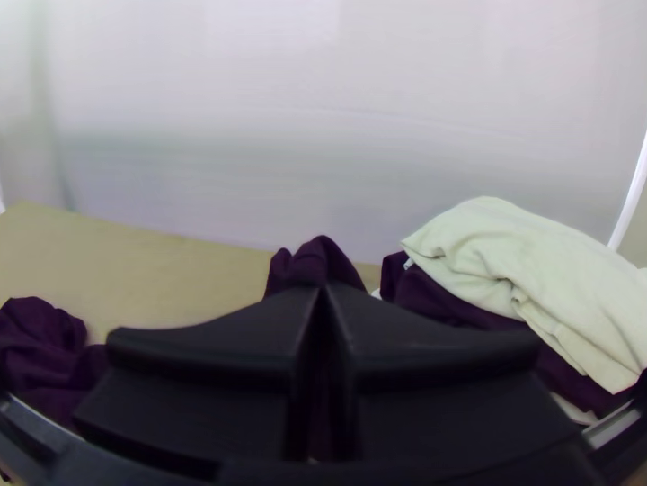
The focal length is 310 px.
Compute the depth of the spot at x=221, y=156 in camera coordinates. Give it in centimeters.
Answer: 48.9
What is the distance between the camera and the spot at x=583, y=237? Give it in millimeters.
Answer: 243
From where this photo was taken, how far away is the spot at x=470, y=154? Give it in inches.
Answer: 17.0
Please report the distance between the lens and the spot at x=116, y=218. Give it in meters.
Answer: 0.602
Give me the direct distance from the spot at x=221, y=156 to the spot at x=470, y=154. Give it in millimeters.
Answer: 410
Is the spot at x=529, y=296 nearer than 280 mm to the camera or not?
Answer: yes
